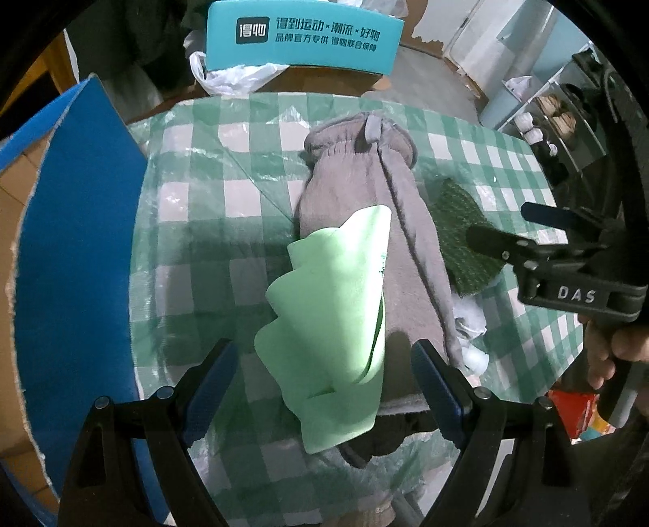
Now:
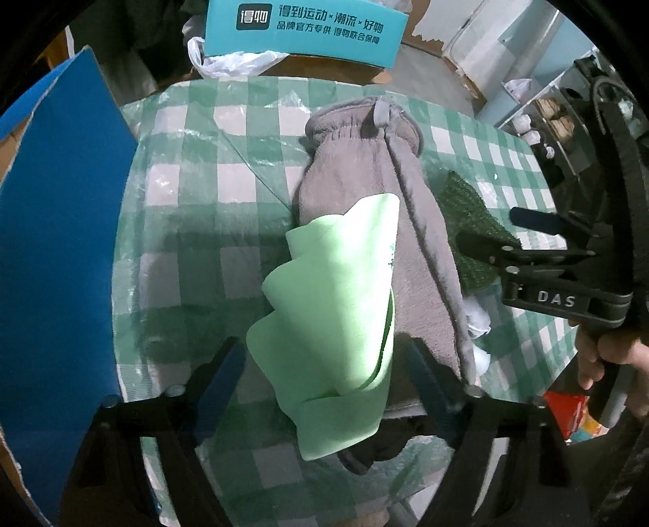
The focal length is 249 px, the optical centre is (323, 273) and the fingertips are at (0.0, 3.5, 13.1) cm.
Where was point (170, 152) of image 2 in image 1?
[178, 170]
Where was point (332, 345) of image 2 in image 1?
[329, 346]
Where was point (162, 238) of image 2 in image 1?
[175, 252]
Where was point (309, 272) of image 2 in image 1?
[308, 280]
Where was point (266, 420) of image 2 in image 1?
[272, 416]
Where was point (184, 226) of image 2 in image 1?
[195, 239]
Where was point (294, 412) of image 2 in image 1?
[298, 408]
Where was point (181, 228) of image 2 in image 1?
[192, 241]
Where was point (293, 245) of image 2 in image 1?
[294, 256]
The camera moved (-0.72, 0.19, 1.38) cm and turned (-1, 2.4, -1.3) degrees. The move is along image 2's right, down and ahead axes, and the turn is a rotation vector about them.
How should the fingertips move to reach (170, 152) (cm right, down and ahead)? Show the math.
Same point in image 1: (178, 170)
Lens distortion: too large to triangulate
Estimated depth ≈ 14.8 cm
Right of the camera ≈ -11.8 cm
Down from the camera ≈ -9.3 cm
Offset = (right, down, depth) - fingertips = (-11.8, -9.3, 14.8) - (0.0, 3.5, 13.1) = (-11.8, -12.8, 1.7) cm
Would the fingertips close on that exact spot? no
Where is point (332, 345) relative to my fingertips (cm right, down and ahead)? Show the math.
Same point in image 1: (329, 346)
Lens distortion: small
Corrected for the turn = (329, 346) rotated by (1, -2.4, 1.3) degrees = (317, 341)
Shift in x = 317 - 332 = -15 px
Pixels from centre = 317 - 323 = -6 px
Depth = (focal length * move right - pixels from centre * move ahead) / shift = (249 * (-0.72) - (-6) * 1.38) / (-15) = (-179.28 - (-8.28)) / (-15) = -171 / (-15) = 11.4 cm
Right of the camera = (x - centre x) * depth / focal length = (332 - 323) * 11.4 / 249 = 0.4 cm
Down from the camera = (y - centre y) * depth / focal length = (345 - 273) * 11.4 / 249 = 3.3 cm
Offset = (right, down, depth) - fingertips = (0.4, 3.3, 11.4) - (0.0, 3.5, 13.1) = (0.4, -0.2, -1.7) cm
Would the fingertips close on that exact spot? yes
